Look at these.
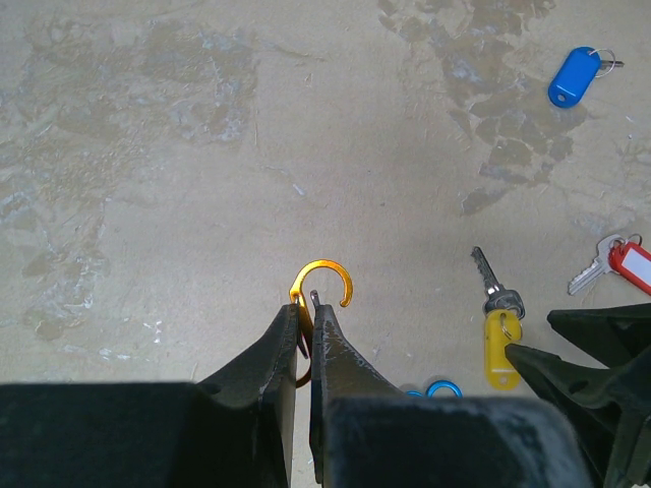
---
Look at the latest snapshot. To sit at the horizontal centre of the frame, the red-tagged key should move left.
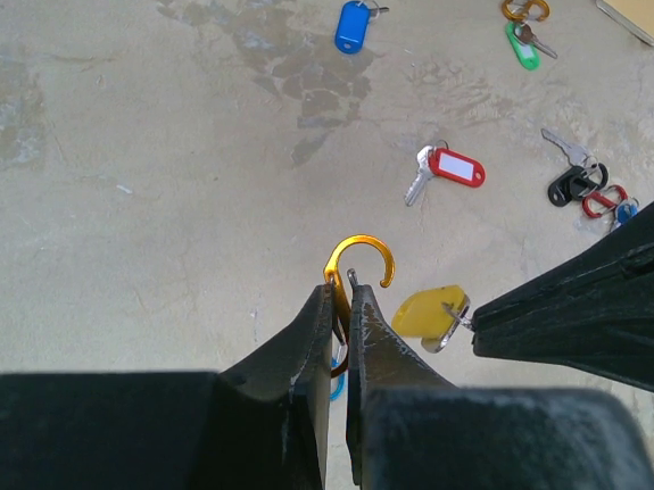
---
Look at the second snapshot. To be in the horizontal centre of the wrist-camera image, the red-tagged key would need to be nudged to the left.
